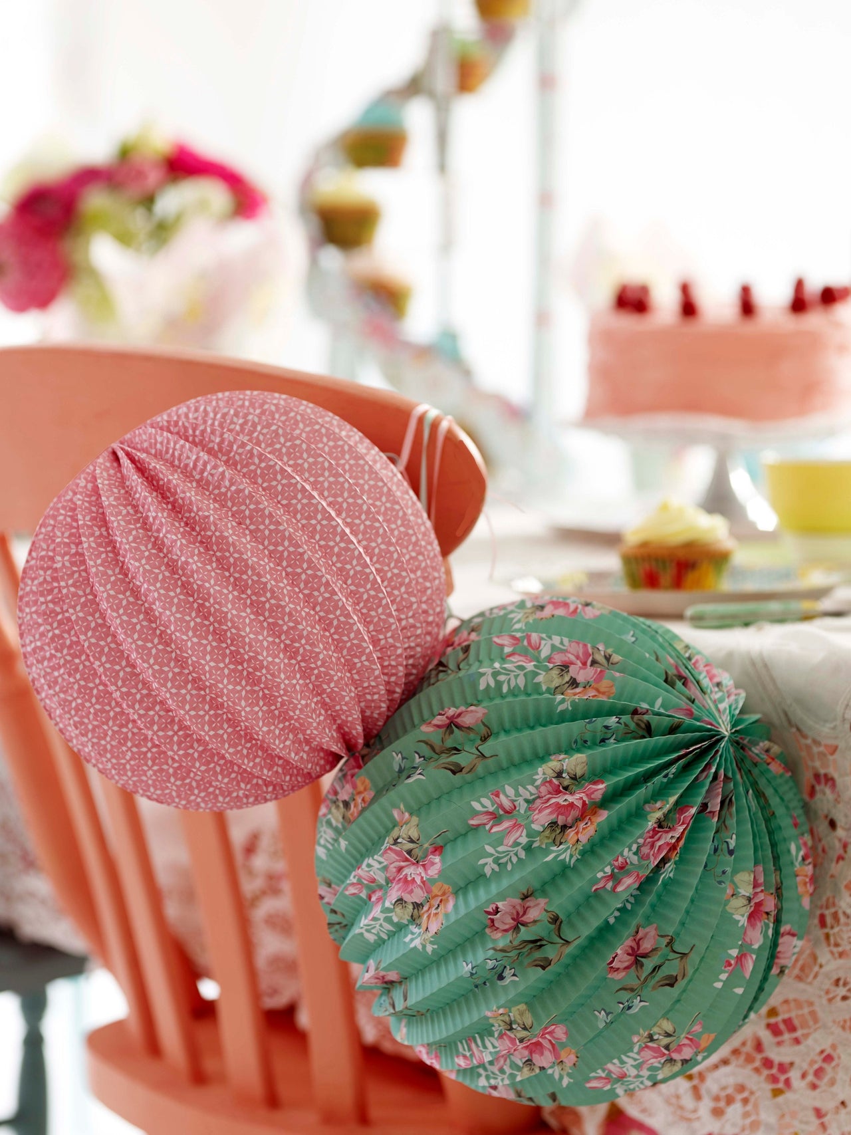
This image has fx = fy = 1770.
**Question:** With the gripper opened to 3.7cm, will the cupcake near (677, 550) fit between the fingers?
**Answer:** no

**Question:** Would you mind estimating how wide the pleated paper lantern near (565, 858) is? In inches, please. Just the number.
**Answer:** 9.1

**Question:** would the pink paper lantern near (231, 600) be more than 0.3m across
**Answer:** no

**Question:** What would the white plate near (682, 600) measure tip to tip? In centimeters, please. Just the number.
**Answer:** 20.6

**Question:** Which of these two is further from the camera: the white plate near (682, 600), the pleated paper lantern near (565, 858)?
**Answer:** white plate

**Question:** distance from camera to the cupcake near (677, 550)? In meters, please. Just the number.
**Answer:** 1.192

